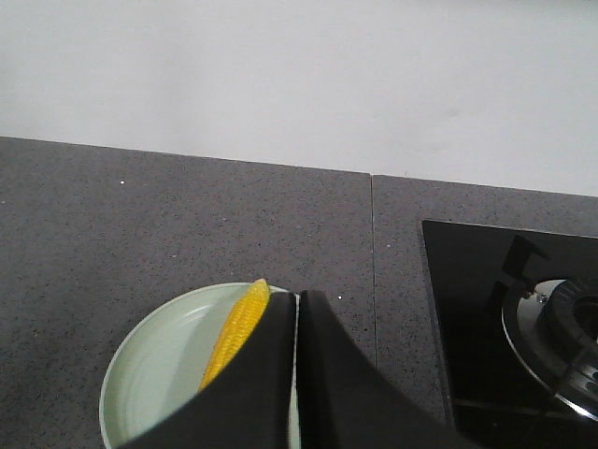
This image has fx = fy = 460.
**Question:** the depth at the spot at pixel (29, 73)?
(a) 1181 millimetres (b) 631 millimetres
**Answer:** (b)

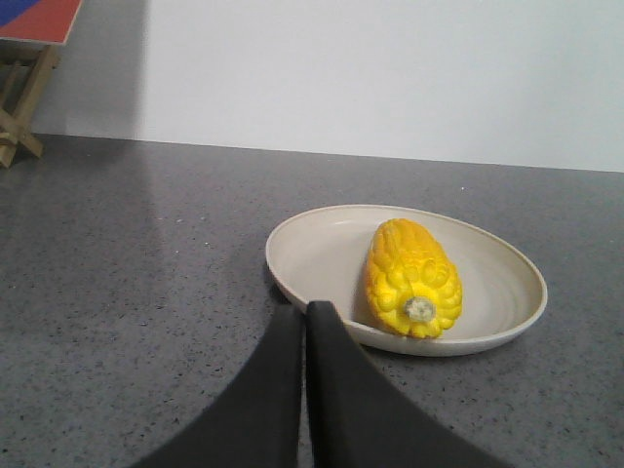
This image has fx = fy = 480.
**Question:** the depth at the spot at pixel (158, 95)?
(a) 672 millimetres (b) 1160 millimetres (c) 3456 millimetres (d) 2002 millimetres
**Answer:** (a)

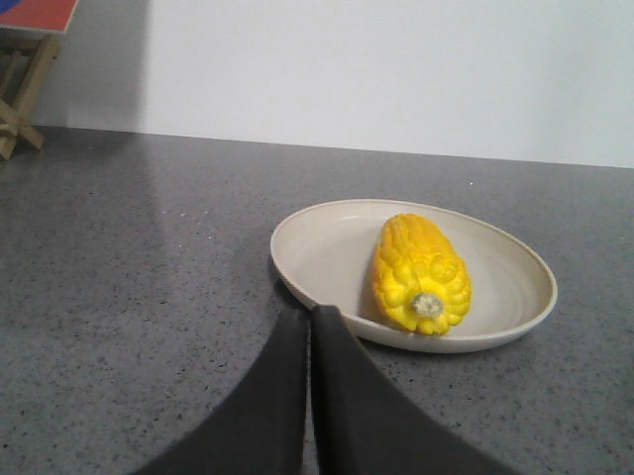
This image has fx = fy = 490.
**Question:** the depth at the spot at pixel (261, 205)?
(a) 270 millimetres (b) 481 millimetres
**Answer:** (b)

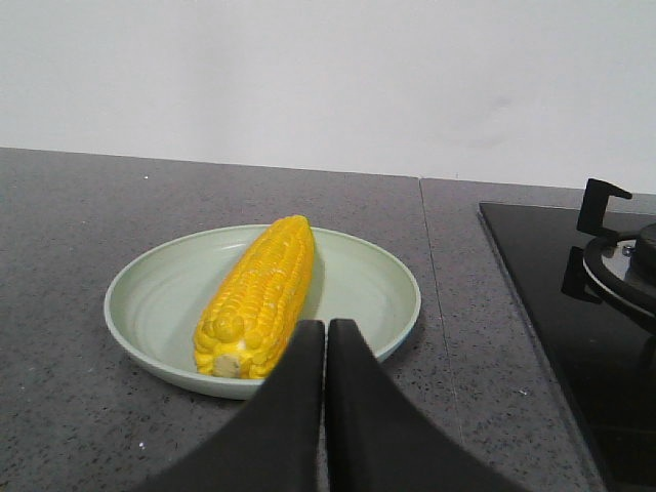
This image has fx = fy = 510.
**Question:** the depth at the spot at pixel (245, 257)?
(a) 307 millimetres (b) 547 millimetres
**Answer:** (a)

